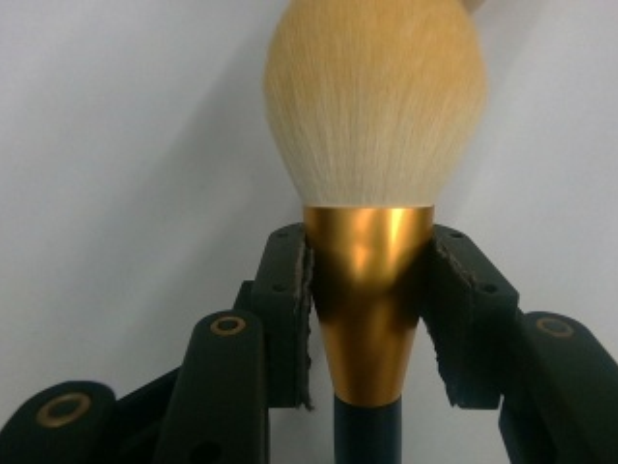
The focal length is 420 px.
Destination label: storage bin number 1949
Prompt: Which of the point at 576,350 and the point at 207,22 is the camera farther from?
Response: The point at 207,22.

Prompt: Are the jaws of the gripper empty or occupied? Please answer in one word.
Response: Occupied

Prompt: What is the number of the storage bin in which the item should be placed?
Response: Bin number 1949

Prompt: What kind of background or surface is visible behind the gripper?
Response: A plain, pale grey or white surface is visible behind the gripper.

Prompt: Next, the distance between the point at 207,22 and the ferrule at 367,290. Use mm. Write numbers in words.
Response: One hundred twenty-one millimetres.

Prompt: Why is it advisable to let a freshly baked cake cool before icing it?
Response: Icing tends to melt and slide off a cake that is still warm.

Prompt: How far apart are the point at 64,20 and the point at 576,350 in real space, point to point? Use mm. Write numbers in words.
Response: One hundred eighty millimetres.

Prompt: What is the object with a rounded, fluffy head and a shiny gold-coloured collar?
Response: A makeup brush

